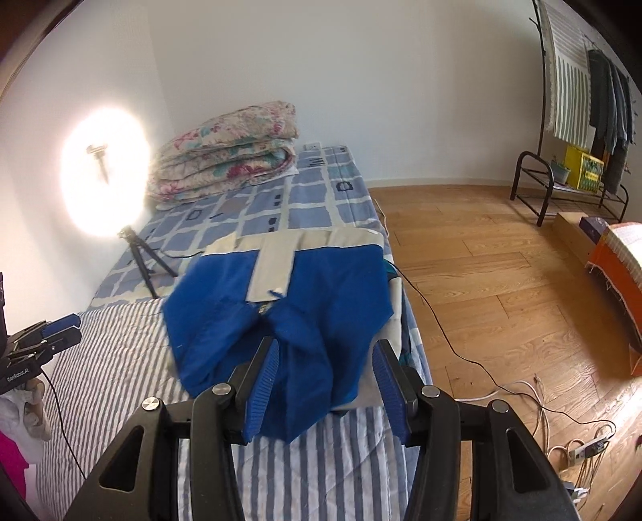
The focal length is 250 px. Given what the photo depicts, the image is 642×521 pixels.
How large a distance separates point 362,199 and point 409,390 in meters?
0.73

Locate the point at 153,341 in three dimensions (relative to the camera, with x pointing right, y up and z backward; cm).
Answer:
(-36.6, -14.4, -41.5)

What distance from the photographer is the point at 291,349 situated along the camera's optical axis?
25.6cm

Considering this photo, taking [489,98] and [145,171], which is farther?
[489,98]

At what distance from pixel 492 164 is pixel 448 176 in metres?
0.41

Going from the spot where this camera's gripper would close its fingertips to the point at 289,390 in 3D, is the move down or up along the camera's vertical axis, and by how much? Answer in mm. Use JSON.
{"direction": "down", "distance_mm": 86}

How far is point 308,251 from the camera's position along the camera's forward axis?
367 millimetres

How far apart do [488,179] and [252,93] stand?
1684 millimetres

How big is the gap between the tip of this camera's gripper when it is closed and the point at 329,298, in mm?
166

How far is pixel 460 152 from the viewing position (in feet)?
4.36

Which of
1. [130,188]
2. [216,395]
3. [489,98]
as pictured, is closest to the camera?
[216,395]

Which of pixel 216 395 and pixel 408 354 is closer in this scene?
pixel 216 395

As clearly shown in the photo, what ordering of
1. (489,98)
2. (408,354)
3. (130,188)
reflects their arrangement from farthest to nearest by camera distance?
(489,98) → (130,188) → (408,354)

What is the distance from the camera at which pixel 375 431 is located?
10.08 inches

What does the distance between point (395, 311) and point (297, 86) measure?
139.2 cm

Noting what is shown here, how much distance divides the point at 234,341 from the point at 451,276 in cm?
84.6

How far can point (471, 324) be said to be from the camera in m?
0.70

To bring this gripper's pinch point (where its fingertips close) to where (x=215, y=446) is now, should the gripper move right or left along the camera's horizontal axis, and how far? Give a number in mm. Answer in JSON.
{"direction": "left", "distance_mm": 31}

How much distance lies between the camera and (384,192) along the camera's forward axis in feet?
4.57

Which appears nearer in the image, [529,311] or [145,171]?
[529,311]

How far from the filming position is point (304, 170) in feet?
3.35

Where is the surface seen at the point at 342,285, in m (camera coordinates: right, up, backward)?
(0.022, -0.014, -0.301)

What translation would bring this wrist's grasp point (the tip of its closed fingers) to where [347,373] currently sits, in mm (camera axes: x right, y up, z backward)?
(22, -65, -107)

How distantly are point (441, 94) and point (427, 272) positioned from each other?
3.867ft

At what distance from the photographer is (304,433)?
26.8 centimetres

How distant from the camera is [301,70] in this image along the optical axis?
101.2cm

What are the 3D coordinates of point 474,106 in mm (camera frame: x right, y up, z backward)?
(985, 1112, -1100)
